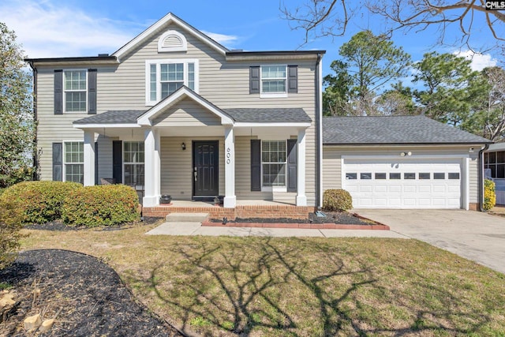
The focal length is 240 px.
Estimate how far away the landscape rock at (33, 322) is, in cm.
230.5
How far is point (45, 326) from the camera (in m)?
2.336
